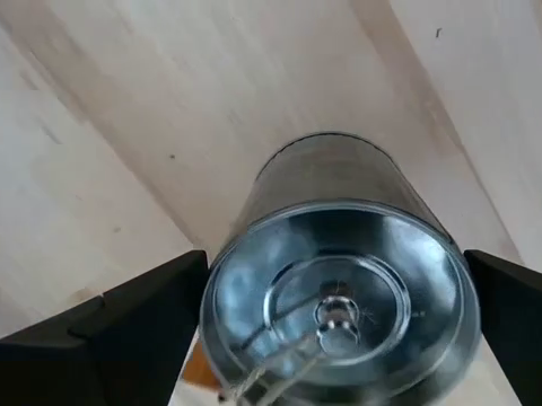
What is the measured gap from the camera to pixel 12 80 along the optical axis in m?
0.173

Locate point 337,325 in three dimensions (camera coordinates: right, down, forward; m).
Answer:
(0.016, 0.029, 0.086)

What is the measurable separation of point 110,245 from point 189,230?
4.4 centimetres

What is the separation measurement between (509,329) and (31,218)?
21.4 cm

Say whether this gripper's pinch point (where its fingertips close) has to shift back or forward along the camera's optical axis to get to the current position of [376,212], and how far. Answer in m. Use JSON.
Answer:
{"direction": "back", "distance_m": 0.024}

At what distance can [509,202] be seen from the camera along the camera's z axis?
6.41 inches

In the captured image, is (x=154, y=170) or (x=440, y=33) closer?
(x=440, y=33)

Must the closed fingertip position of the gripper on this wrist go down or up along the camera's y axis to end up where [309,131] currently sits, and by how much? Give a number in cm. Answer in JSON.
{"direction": "up", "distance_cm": 5.2}

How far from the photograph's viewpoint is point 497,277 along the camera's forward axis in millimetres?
86

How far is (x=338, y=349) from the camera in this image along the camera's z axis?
3.51 inches

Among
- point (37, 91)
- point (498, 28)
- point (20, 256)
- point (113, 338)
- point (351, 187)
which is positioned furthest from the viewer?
point (20, 256)

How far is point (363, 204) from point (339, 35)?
0.096 m

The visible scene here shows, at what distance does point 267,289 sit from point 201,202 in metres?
0.098

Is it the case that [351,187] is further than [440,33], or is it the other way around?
[440,33]

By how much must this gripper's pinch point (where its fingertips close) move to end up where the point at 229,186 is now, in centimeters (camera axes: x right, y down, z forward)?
(-3.9, -2.8, 6.9)

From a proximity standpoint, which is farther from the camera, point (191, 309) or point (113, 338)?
point (191, 309)

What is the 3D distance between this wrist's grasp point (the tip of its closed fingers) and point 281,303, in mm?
24

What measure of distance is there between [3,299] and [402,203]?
0.230m

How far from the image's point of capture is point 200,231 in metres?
0.188

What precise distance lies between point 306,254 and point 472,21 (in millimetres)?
123

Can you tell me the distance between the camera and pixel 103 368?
0.208ft

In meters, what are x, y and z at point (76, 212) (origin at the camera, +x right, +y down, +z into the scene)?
(-0.097, 0.005, 0.193)

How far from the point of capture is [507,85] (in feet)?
0.479

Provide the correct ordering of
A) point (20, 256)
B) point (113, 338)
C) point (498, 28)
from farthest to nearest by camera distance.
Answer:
point (20, 256) > point (498, 28) > point (113, 338)

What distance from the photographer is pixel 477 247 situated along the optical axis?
17.3cm

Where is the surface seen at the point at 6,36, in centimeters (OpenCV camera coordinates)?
(-11.2, -7.1, 16.7)

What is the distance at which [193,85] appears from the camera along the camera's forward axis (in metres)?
0.163
